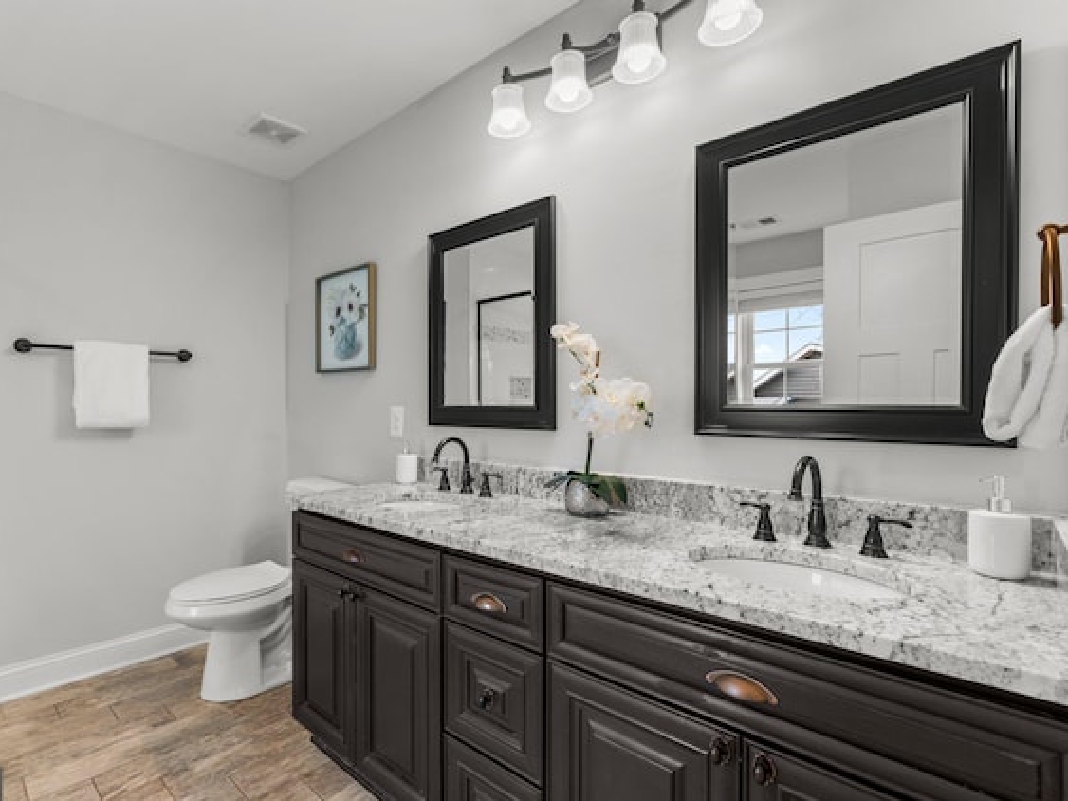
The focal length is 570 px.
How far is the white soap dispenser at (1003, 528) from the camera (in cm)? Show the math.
Opposite edges: (999, 476), (999, 580)
Real size ~ 18.0 cm
Size in the image = 580 - 476 = 104 px
Depth = focal length * real size / size in the image = 570 * 18.0 / 104 = 98.7 cm
